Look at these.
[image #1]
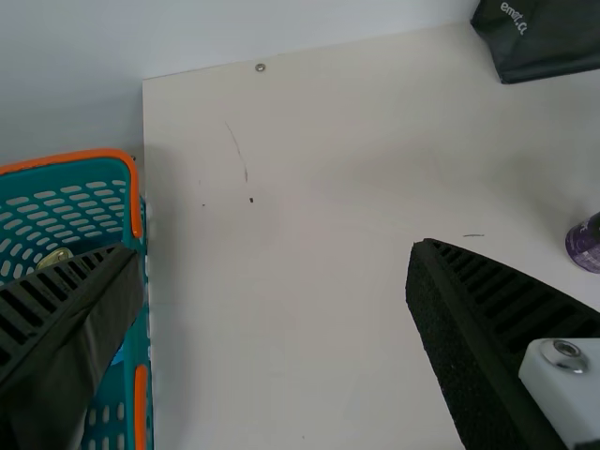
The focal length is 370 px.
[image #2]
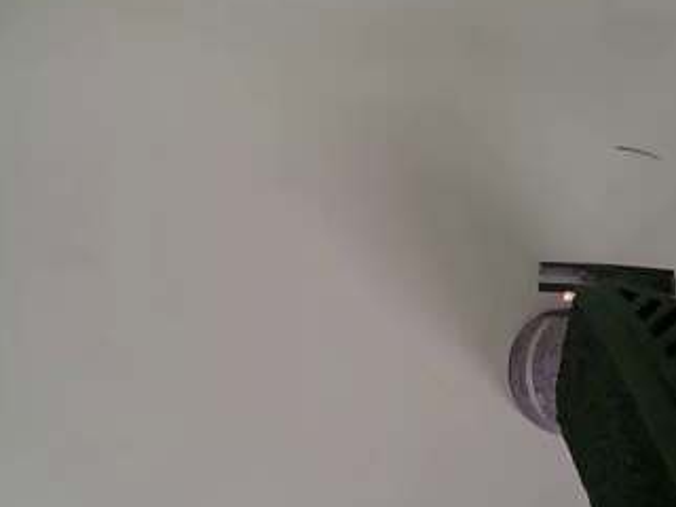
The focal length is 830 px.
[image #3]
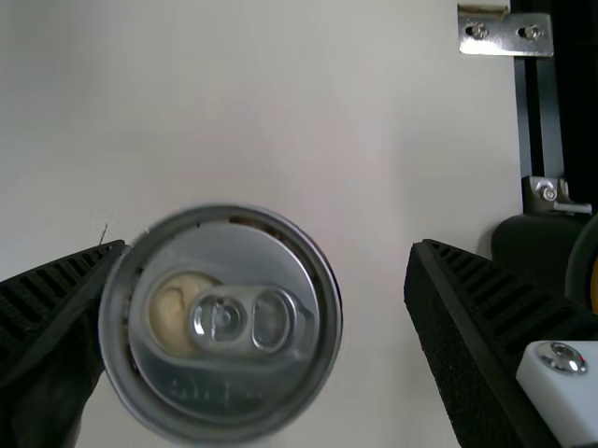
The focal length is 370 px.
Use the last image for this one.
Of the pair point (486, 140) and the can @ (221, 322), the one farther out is point (486, 140).
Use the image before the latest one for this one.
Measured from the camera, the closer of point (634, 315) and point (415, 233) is point (634, 315).
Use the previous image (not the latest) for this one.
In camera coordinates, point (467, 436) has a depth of 36 cm.
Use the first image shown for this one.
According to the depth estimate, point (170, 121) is 49 cm from the camera.
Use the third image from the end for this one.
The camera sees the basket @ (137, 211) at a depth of 37 cm.
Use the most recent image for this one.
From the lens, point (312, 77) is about 25 cm away.
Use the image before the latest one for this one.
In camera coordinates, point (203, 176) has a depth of 35 cm.
